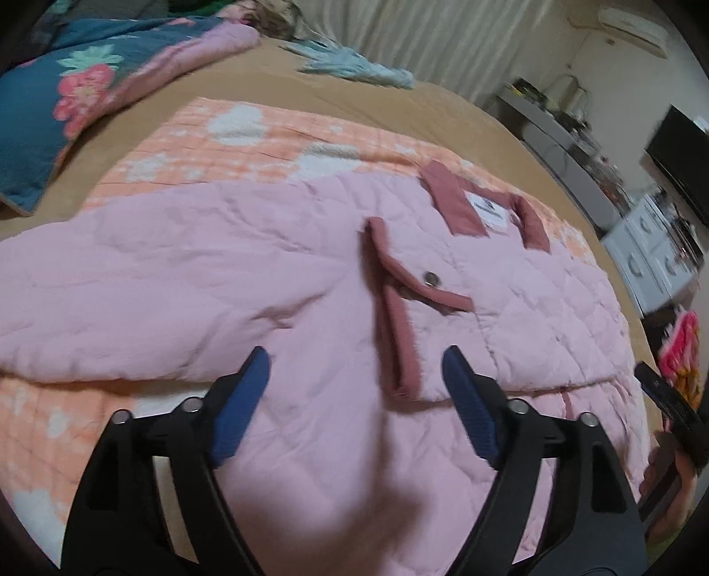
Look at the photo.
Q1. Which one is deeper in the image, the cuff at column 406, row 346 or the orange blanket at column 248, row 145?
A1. orange blanket

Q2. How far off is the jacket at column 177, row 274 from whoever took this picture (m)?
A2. 0.151

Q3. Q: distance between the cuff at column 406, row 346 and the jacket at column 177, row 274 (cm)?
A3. 15.2

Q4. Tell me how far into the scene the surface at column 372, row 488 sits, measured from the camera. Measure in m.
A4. 0.121

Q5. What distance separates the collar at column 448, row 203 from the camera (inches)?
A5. 12.1

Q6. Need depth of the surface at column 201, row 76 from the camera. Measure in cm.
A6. 46.6

